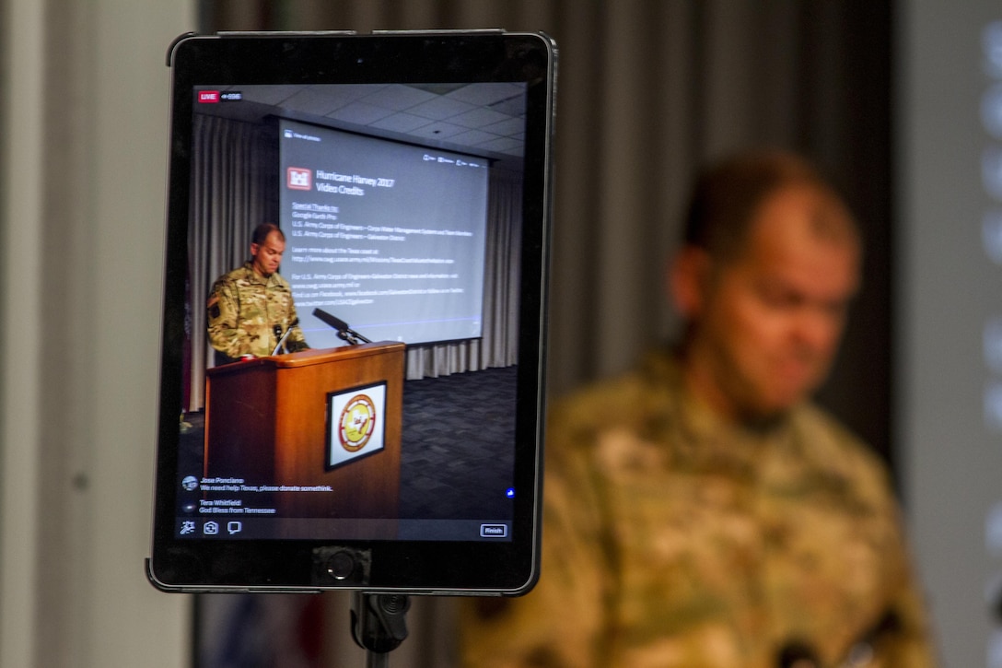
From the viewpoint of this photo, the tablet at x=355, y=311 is 57 cm away.
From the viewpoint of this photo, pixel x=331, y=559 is 56 cm away.
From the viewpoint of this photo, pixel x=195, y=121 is 57 cm away.
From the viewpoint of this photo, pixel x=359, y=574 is 56 cm away.
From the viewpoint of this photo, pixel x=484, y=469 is 57 cm away.
